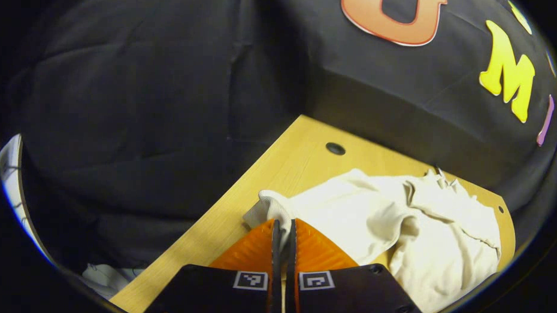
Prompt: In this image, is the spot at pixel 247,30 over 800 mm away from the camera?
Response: no

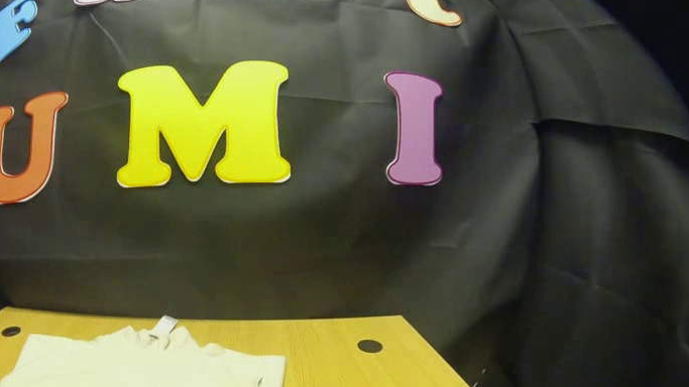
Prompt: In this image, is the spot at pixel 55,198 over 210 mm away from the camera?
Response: yes

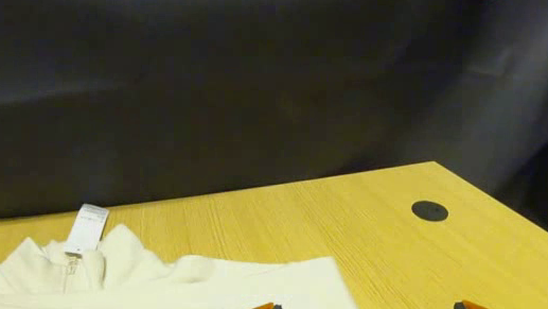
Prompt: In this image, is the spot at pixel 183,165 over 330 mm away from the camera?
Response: yes

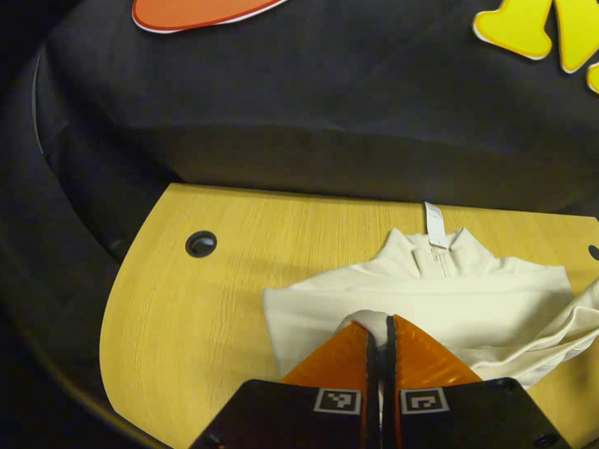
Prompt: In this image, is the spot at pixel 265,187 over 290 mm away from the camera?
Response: yes

